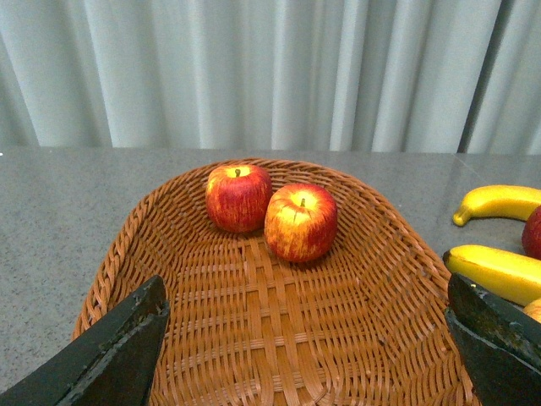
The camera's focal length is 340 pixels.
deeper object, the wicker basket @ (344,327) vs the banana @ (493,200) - The banana
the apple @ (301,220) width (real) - 6.4 centimetres
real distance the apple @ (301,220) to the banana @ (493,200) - 27.9 centimetres
